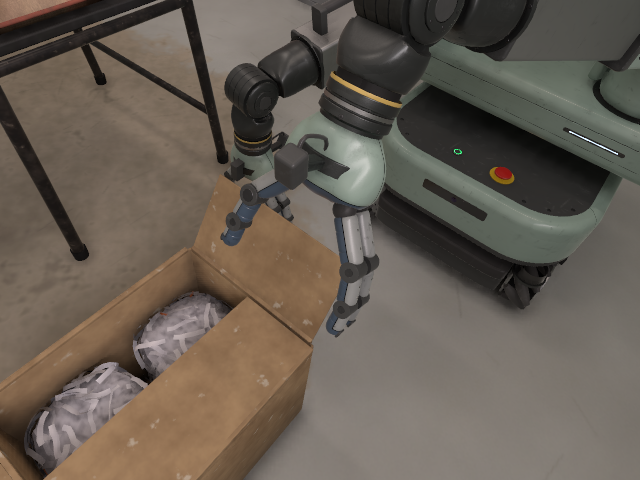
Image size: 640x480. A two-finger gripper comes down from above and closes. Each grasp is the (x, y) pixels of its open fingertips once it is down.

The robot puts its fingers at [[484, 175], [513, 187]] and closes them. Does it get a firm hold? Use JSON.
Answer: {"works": false, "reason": "slips"}

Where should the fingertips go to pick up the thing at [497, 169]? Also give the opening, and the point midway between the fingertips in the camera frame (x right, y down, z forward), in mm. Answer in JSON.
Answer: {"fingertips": [[488, 169], [516, 181]], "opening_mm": 57, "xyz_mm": [353, -125, 862]}

